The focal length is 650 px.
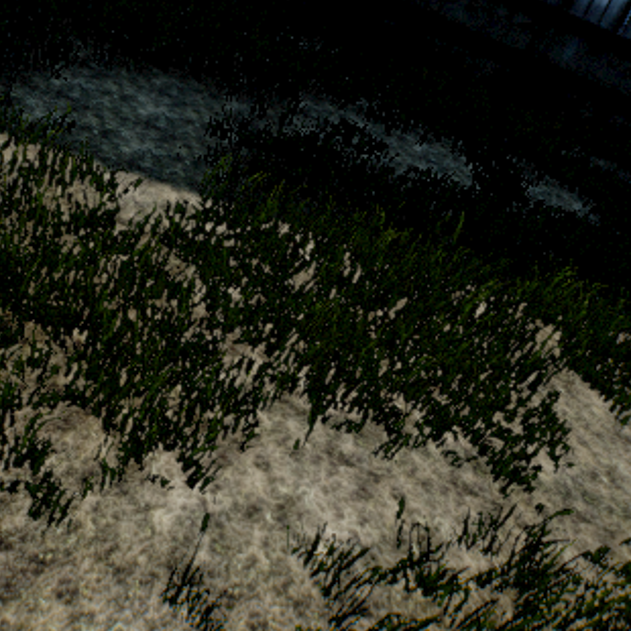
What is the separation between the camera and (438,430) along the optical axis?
5.17 m

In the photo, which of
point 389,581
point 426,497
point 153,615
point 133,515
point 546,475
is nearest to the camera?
point 153,615

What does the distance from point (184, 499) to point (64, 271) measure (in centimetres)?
182

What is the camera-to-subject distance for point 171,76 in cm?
842

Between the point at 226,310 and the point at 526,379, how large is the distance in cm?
294

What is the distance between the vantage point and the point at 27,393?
12.4 feet

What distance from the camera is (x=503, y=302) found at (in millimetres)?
6699

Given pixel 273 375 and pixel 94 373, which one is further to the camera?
pixel 273 375

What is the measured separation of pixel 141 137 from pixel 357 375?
142 inches

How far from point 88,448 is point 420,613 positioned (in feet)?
7.18

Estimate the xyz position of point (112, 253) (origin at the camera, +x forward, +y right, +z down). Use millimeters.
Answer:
(4870, -1537, -490)

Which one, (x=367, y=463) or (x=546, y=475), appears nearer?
(x=367, y=463)

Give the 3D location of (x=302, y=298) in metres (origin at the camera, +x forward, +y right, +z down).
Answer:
(5.53, -0.12, -0.18)

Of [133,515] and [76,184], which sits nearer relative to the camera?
[133,515]

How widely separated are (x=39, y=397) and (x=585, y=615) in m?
3.53

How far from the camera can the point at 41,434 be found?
3.92m

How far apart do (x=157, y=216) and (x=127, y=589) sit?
10.7 ft

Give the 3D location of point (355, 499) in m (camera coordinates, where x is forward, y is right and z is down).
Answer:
(4.52, 0.26, 1.19)

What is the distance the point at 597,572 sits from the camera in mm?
4901

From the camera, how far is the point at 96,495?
3794mm

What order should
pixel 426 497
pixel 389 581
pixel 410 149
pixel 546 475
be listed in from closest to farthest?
1. pixel 389 581
2. pixel 426 497
3. pixel 546 475
4. pixel 410 149

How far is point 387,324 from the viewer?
584 cm

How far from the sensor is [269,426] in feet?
15.3
